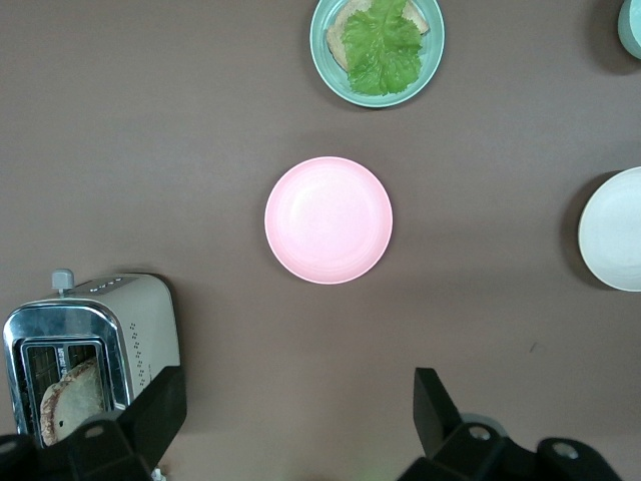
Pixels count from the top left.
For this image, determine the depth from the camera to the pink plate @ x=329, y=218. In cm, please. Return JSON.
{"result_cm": 62.6}
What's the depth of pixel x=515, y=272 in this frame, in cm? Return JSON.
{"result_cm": 63.8}
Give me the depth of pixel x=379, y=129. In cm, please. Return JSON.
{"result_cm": 61.1}
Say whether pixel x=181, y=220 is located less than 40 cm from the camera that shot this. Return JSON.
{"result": false}
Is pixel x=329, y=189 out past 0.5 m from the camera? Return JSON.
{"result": true}
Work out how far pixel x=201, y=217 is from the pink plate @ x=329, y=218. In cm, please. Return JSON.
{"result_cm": 20.7}
